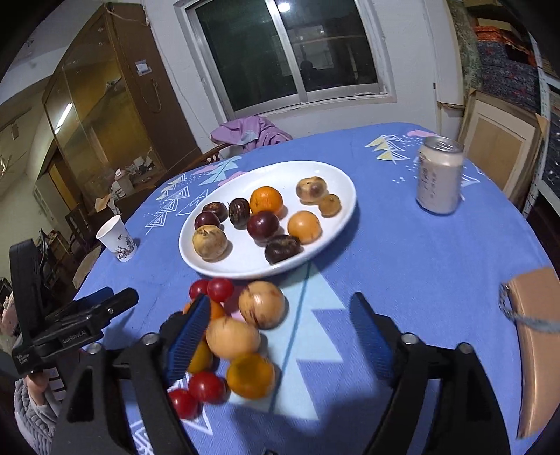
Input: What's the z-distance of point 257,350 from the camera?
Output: The estimated depth of point 257,350 from the camera is 179 mm.
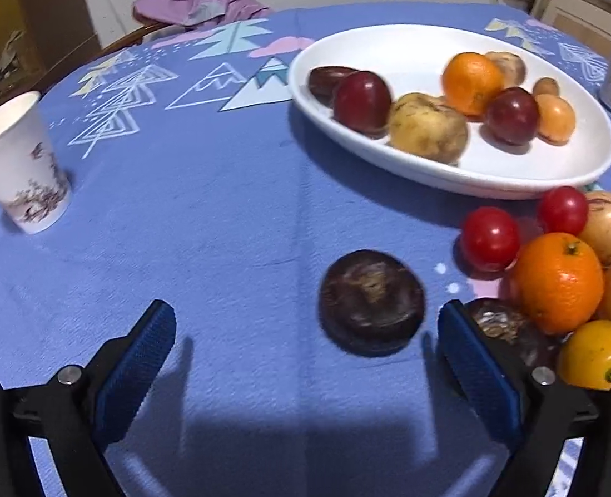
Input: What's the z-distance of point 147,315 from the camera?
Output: The estimated depth of point 147,315 from the camera is 98 mm.
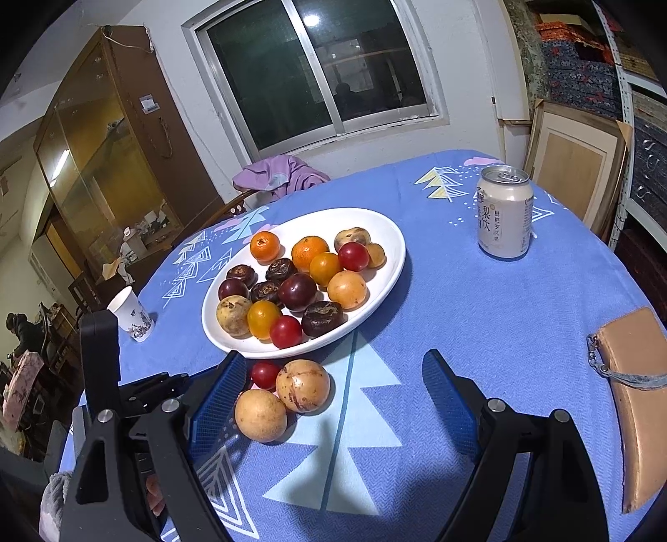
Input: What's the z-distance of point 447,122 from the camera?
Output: The estimated depth of point 447,122 from the camera is 1047 mm.
